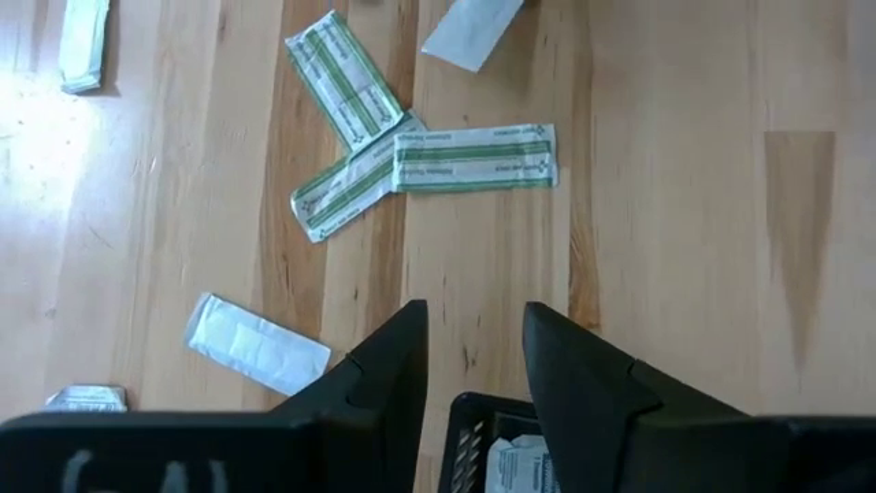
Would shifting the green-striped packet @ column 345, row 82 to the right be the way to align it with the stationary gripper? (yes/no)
yes
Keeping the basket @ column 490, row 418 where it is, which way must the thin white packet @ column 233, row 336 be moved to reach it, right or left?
right
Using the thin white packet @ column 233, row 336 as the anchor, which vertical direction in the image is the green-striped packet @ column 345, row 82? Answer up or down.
up
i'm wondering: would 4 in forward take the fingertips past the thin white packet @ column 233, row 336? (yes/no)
no
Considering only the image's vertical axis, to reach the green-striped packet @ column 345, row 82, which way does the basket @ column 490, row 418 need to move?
up
